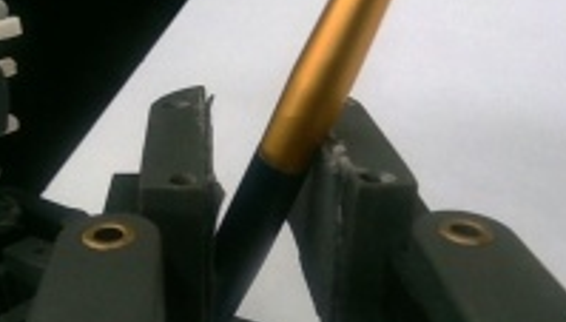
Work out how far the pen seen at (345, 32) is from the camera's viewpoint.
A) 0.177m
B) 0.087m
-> B
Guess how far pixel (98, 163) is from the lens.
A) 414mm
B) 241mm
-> A
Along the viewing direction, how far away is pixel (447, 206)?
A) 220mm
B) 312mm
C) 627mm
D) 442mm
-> A
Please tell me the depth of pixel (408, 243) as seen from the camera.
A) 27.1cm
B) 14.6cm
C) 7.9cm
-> C
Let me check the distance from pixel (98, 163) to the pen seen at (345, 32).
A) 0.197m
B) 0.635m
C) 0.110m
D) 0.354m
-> D
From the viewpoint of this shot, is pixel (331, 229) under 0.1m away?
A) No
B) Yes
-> B
